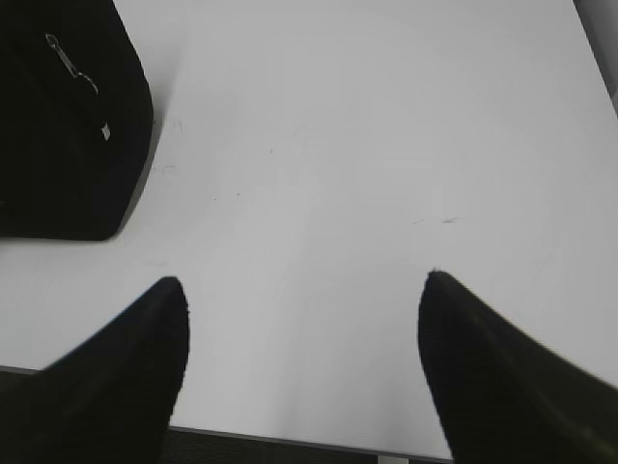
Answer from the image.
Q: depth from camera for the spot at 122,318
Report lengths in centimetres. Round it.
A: Roughly 9 cm.
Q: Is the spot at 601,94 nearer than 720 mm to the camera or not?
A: Yes.
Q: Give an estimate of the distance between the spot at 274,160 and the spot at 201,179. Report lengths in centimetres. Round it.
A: Roughly 7 cm.
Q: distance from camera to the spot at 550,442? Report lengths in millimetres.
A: Roughly 63 mm.
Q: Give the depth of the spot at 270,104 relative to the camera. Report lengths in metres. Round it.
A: Roughly 0.50 m.
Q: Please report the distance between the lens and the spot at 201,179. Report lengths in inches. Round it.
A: Roughly 17 in.
